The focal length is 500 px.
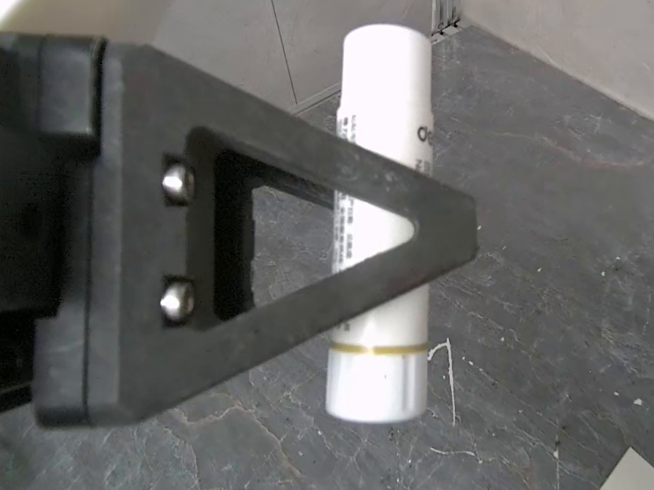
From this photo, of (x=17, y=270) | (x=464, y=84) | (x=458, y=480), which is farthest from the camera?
(x=464, y=84)

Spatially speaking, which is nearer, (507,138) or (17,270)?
(17,270)

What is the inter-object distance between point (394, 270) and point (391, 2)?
2.320 feet

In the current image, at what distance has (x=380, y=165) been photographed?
0.359ft

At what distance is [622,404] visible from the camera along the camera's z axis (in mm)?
347

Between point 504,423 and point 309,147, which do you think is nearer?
point 309,147

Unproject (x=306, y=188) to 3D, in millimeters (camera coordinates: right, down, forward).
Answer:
(-4, -13, 123)

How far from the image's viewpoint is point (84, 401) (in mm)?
94

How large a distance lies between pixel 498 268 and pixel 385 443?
180 mm

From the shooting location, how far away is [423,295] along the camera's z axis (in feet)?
0.39

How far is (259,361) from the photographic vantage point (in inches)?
4.08

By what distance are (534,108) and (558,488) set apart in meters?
0.41

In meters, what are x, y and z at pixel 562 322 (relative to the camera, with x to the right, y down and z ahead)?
(0.203, 0.063, 0.398)

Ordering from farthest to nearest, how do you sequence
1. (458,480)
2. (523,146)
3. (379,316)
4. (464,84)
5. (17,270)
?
(464,84) → (523,146) → (458,480) → (379,316) → (17,270)

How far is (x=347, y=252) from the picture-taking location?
11.8 centimetres

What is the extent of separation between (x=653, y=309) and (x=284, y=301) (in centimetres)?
40.6

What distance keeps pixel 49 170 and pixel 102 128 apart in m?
0.01

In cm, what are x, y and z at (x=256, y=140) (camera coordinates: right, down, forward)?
(-1.3, -2.0, 10.5)

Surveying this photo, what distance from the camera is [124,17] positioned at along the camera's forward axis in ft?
0.45

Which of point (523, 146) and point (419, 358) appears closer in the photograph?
point (419, 358)

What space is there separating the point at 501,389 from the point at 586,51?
0.45 metres

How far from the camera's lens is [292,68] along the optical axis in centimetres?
69.9

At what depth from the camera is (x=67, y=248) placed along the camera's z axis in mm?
97
